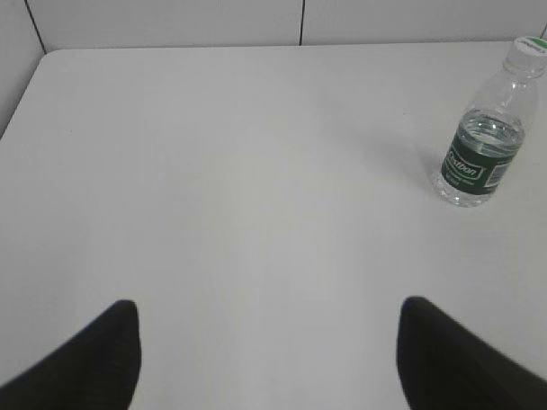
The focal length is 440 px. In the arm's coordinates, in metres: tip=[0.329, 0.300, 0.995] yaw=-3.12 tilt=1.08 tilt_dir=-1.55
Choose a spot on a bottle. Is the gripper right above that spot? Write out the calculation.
Bottle: pixel (483, 134)
Going straight down, the gripper lands: below the picture
Error right in the picture ≈ 0.208 m
Error up in the picture ≈ 0.276 m
Picture right, in the arm's axes = (cos(yaw), sin(yaw)) = (cos(-3.12), sin(-3.12)) = (-1.000, -0.022)
Picture up, in the arm's axes = (-sin(yaw), cos(yaw)) = (0.022, -1.000)
Move = error right × picture right + error up × picture up = 0.208 × (-1.000, -0.022) + 0.276 × (0.022, -1.000) = (-0.202, -0.281) m
New position = tip + move = (0.329, 0.300) + (-0.202, -0.281) = (0.127, 0.019) m
Length of the move = √((-0.202)² + (-0.281)²) = 0.346 m
Lined up (within 0.02 m)? 0.346 ≥ 0.02, so no
